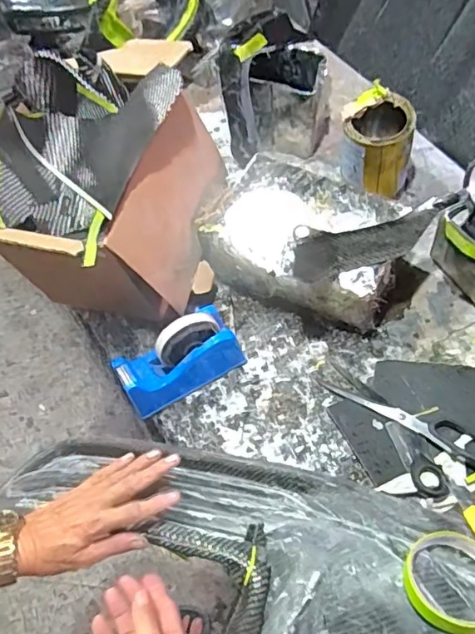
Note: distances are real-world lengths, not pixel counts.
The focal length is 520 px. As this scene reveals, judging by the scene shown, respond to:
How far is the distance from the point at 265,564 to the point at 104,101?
0.601 metres

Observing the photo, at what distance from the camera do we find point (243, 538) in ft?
1.573

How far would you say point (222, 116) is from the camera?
1.020 metres

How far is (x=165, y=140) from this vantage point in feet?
2.152

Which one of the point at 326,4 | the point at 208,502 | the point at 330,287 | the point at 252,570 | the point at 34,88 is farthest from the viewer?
the point at 326,4

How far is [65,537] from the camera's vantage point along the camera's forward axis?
477mm

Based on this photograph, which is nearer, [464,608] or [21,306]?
[464,608]

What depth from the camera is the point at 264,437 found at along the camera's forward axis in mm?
662

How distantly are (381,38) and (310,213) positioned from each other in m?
1.173

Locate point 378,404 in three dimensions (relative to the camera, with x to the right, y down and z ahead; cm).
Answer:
(18.6, 11.6, 66.5)

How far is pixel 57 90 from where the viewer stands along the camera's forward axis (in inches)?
28.94

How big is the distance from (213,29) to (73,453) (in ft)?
2.608

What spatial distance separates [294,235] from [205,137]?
0.198 metres

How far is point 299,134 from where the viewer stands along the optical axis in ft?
2.954

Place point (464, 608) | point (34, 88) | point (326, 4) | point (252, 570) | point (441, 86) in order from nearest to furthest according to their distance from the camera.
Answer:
point (464, 608)
point (252, 570)
point (34, 88)
point (441, 86)
point (326, 4)

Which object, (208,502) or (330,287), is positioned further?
(330,287)

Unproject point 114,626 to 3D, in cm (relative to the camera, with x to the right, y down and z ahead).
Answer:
(-10.9, 27.4, 44.4)

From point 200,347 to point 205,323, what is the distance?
0.031m

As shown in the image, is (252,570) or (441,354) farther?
(441,354)

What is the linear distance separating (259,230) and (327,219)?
90 mm

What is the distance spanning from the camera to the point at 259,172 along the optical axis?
2.449 feet

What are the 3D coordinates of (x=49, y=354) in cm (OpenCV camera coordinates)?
(-57.5, 11.9, 164.0)

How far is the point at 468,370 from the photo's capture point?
641 mm
